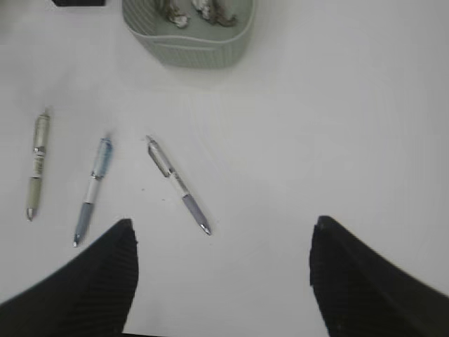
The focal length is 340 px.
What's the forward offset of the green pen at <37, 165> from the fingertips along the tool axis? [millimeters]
Looks like 308 mm.
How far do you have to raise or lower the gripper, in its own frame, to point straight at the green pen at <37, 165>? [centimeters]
Move the gripper 12.4 cm down.
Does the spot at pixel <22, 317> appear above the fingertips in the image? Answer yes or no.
No.
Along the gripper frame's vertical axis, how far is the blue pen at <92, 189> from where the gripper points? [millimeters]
The TCP, moving up or down in the tool frame to center on the blue pen at <92, 189>, needs to go 147 mm down.
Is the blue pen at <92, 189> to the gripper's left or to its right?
Left.
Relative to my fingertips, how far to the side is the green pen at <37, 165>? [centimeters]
My estimate is 23.3 cm left.
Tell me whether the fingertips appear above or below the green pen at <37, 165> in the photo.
In the photo, the fingertips are below the green pen at <37, 165>.
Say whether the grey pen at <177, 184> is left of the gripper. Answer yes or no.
Yes
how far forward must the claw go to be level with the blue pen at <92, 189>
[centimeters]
It's 28.4 cm.
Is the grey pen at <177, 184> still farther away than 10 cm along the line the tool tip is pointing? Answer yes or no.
Yes
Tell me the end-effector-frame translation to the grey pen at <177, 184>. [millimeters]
Go 52 mm left, 139 mm down and 280 mm forward.
